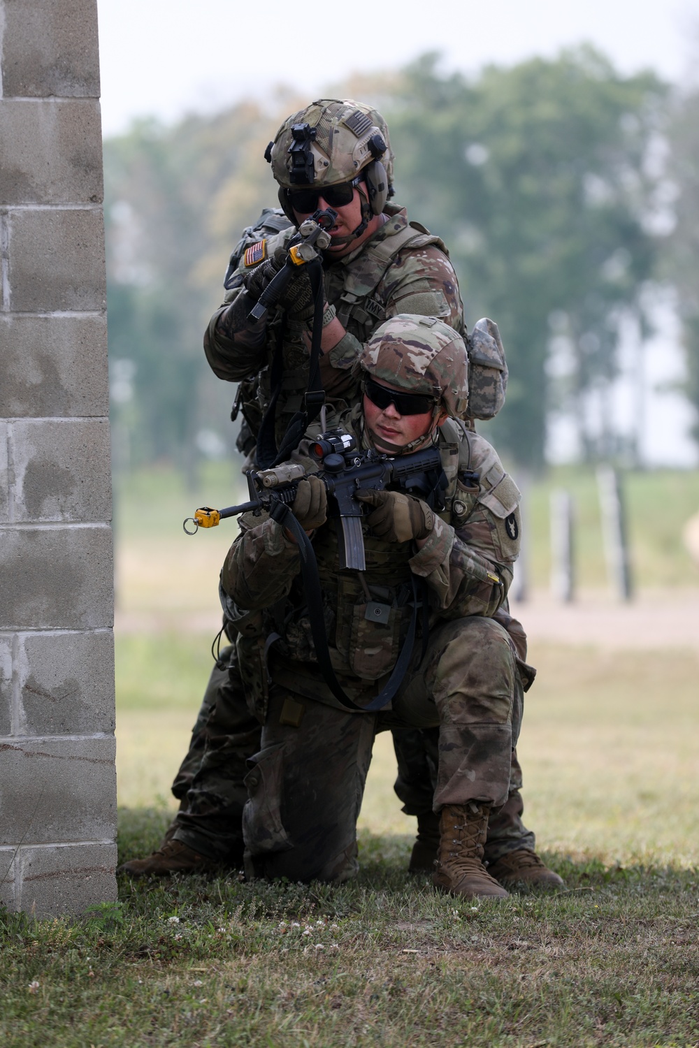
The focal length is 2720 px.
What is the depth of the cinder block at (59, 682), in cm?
828.1
